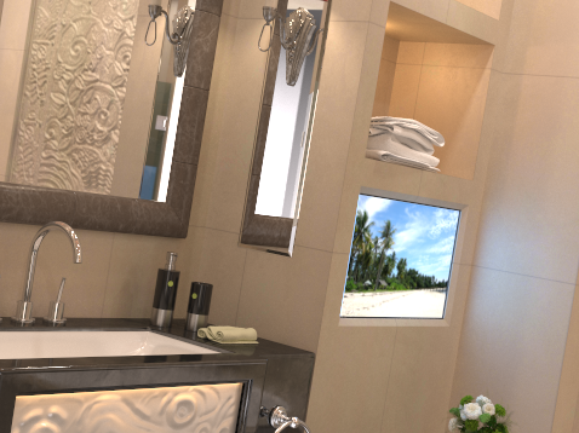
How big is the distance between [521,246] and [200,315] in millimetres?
1093

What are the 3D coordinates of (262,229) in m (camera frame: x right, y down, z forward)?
(-0.08, 0.04, 3.12)

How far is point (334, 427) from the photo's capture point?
3.07 meters

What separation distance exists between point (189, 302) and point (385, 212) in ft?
2.08

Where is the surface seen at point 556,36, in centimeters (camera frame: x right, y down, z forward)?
(85, -57, 341)

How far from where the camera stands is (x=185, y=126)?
3102 millimetres

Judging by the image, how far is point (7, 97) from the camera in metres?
2.65

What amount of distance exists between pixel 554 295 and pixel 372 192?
72cm

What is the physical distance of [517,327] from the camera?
11.2ft

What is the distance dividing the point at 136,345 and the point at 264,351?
363 millimetres

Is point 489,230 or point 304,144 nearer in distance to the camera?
point 304,144

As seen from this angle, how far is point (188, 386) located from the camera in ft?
8.38

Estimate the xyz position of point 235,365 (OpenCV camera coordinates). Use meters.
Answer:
(-0.13, 0.37, 2.63)

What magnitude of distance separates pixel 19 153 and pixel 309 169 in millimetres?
800

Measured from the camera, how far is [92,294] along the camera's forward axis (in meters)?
2.97

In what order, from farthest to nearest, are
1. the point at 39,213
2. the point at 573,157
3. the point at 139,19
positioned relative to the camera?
1. the point at 573,157
2. the point at 139,19
3. the point at 39,213

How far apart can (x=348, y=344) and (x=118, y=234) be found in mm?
722

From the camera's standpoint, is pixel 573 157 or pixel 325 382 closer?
pixel 325 382

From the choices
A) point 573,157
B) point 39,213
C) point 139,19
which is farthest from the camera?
point 573,157

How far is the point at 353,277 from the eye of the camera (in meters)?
3.07

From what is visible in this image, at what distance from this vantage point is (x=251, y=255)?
314 centimetres

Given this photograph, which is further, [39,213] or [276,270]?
[276,270]

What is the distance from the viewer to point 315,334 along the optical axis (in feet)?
9.73
